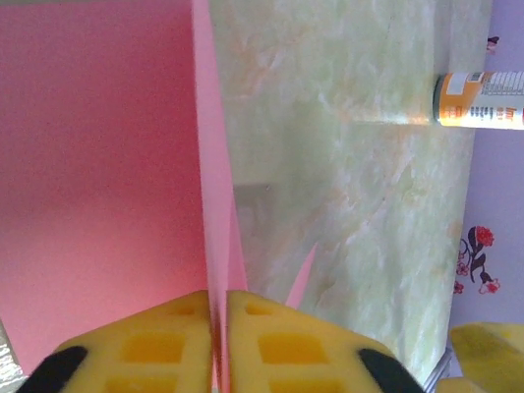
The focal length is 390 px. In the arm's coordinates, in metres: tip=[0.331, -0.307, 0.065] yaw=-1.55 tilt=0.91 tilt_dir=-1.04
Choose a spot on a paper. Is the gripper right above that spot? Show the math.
Paper: pixel (80, 146)
Where the gripper would land: (114, 243)
Error right in the picture ≈ -0.010 m
Error up in the picture ≈ 0.032 m
Picture right, in the arm's axes = (cos(yaw), sin(yaw)) = (cos(-1.55), sin(-1.55)) = (0.021, -1.000)
Picture up, in the arm's axes = (-sin(yaw), cos(yaw)) = (1.000, 0.021)
Move = error right × picture right + error up × picture up = -0.010 × (0.021, -1.000) + 0.032 × (1.000, 0.021) = (0.032, 0.011) m
New position = tip + move = (0.331, -0.307) + (0.032, 0.011) = (0.363, -0.296) m
Distance to move = √(0.032² + 0.011²) = 0.034 m
Lined up (within 0.02 m)? 0.034 ≥ 0.02, so no
